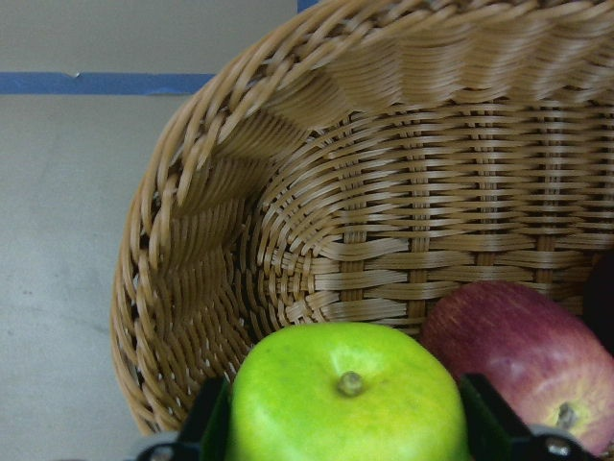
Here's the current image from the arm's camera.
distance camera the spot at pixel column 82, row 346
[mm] 233 millimetres
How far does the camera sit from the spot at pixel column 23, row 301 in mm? 226 millimetres
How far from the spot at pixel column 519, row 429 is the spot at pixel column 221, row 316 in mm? 139 millimetres
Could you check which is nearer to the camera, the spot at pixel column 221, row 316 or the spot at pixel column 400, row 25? The spot at pixel column 400, row 25
